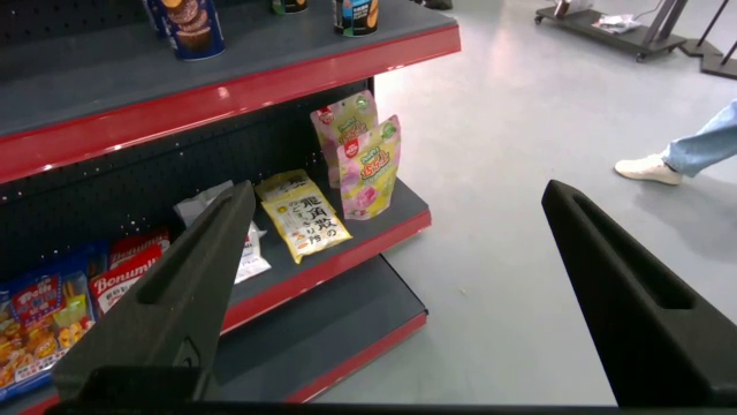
How far away does point (434,244) sit from the point where this was shot, in m? A rough figure will do. Leave out the unit.
1.4
Let me know the depth of point (449,170). Report lengths in m. A rough figure will do. Leave out the unit.
1.8
0.4 meters — is point (53,330) closer than that to the camera?
no
What's the range from the camera to point (577,394), in m? A rough figure will do. Leave out the unit.
1.1
What's the distance between point (671,193) and point (449,170), in m? A rough figure will do. Leave out the unit.
0.9
Depth check: is point (150,89) in front of point (671,193) from the camera's point of view?
yes
Let me know whether point (677,80) is farther from the camera than 0.94 meters.
yes
What's the spatial distance between point (434,244) and point (150,89), in m? A rough figure will do. Leave out the unit.
1.2
